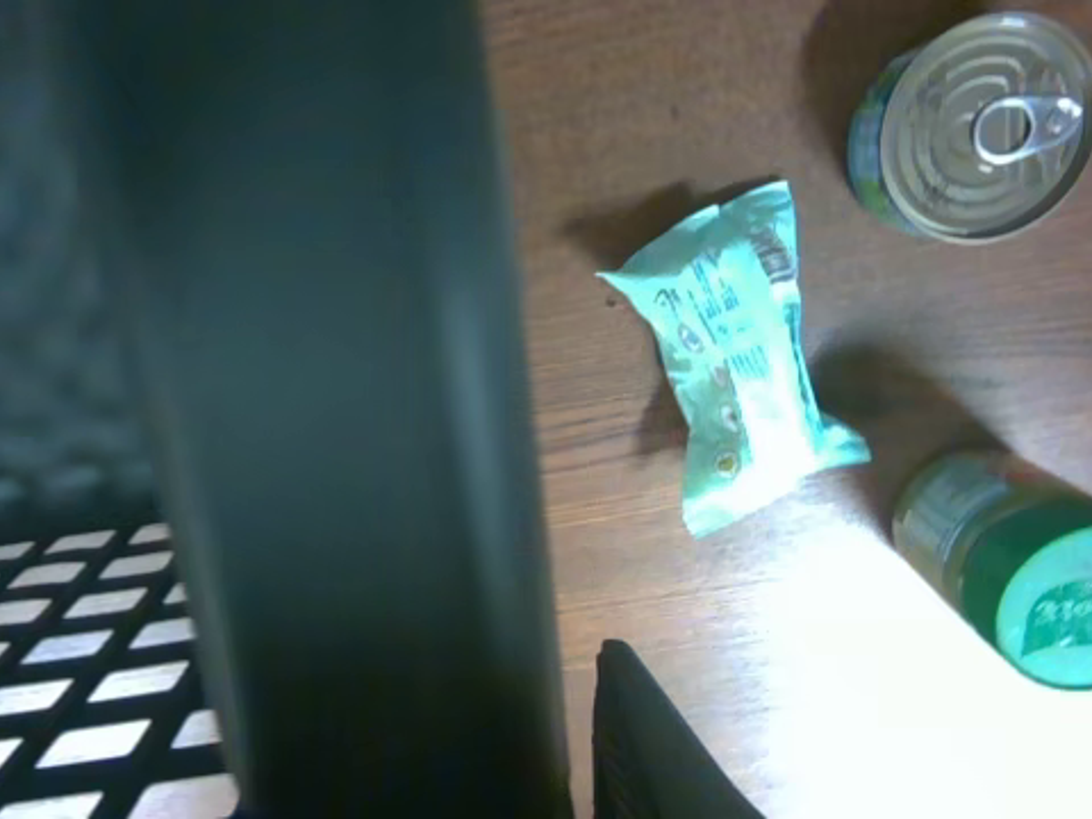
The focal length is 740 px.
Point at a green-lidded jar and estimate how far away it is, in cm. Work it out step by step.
Location: (1063, 578)
Edge pixels: (995, 646), (1082, 493)
Size in the image = sqrt((1082 - 995)^2 + (646 - 493)^2) = 176 px
True size: about 6.3 cm
Distance = focal length * true size / size in the image = 740 * 6.3 / 176 = 26.5 cm
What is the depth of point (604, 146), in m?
0.297
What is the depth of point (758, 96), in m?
0.289
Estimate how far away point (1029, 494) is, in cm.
27.2
